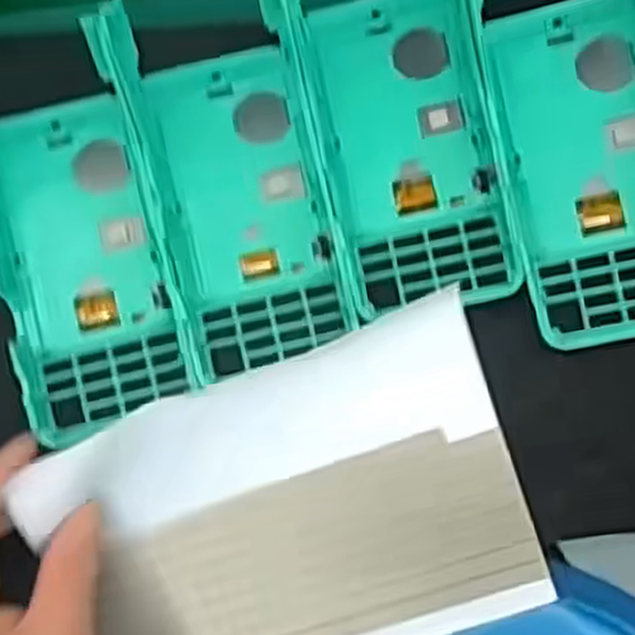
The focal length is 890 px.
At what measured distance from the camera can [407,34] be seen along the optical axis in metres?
0.419

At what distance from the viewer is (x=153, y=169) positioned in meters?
0.399

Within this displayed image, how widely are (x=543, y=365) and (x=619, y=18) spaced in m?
0.159

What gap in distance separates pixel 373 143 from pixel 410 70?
4.0 centimetres

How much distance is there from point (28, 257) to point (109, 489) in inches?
4.52

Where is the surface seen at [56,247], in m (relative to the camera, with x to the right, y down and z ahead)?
(-0.118, -0.031, 0.403)

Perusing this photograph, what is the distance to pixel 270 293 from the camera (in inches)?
15.72

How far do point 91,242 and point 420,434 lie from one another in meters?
0.171

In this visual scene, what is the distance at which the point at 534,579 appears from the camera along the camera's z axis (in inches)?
14.49

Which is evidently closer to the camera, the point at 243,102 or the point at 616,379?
the point at 616,379

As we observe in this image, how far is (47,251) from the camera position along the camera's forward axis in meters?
0.403

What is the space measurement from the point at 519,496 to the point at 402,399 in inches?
2.51

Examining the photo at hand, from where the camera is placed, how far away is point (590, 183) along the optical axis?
385mm

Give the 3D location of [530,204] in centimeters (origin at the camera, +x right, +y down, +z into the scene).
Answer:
(9.2, -4.9, 38.7)

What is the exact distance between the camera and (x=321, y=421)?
1.243 feet

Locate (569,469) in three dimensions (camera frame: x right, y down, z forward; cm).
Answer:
(10.5, 6.3, 36.4)

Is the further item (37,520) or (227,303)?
(227,303)

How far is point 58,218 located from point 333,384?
147 mm

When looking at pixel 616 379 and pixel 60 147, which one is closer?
pixel 616 379

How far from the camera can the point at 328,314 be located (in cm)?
39.7

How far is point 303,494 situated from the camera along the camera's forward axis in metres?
0.384
